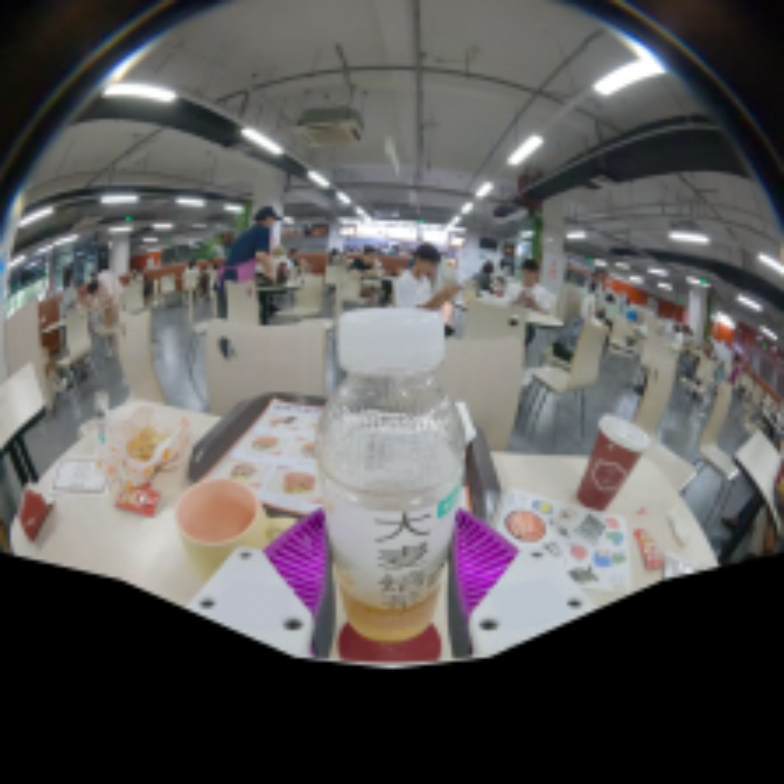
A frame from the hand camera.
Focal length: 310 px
Relative to the camera, where is the bottle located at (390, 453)? Axes are x right, y down, z forward; units are meters.

(-0.001, 0.018, 0.090)

